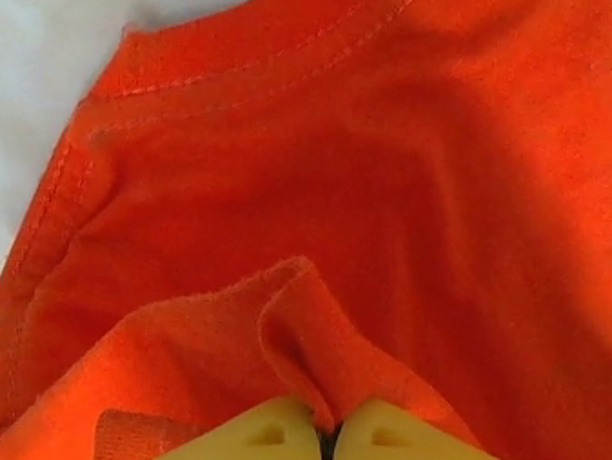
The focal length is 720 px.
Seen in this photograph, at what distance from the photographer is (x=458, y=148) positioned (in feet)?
0.67

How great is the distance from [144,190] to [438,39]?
0.301 feet

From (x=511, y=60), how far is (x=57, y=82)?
0.13 meters

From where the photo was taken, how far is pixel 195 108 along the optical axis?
191mm

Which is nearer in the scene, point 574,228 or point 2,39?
point 2,39

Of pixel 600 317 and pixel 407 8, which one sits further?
pixel 600 317

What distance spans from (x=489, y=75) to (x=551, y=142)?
29 mm

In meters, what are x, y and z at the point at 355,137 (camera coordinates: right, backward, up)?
(0.014, -0.199, 0.026)

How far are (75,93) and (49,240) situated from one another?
0.132ft

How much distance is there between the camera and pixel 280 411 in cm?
8.8

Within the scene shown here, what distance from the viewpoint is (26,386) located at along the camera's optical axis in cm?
19.2

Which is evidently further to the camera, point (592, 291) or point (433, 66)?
point (592, 291)

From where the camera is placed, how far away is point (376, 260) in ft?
0.68

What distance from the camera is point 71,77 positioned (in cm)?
19.0

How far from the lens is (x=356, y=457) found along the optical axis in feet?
0.25

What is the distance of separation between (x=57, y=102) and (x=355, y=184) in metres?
0.08

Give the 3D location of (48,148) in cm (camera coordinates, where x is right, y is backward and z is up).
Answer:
(-6.9, -19.3, 2.2)

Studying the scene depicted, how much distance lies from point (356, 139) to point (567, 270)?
0.08 metres

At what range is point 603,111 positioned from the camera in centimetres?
21.2

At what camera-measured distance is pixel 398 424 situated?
8.4cm

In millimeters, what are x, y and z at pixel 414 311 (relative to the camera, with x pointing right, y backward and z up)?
(32, -210, -24)
